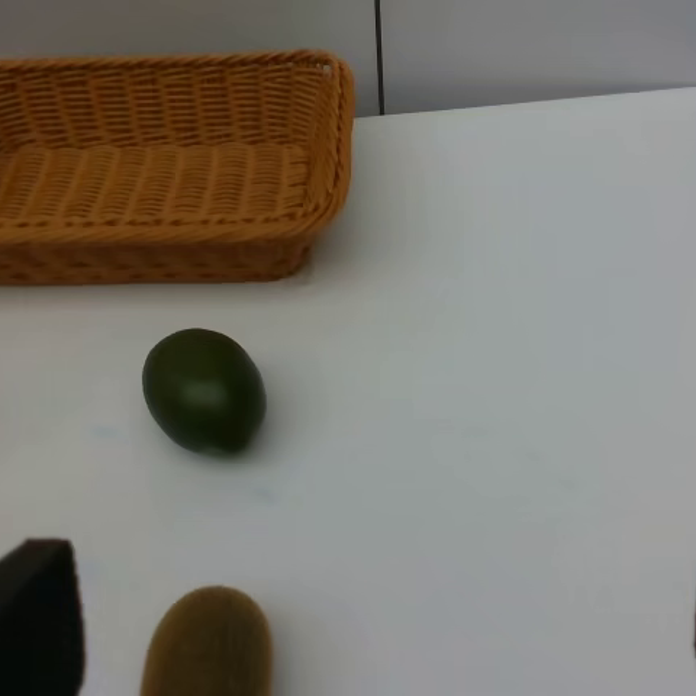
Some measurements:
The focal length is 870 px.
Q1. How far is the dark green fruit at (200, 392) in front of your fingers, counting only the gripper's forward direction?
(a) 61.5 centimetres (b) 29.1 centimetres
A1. b

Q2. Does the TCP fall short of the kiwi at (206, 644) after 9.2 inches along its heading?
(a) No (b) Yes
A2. a

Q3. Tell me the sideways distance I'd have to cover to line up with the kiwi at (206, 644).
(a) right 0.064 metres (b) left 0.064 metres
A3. b

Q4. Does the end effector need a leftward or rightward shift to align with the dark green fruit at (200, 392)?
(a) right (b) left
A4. b

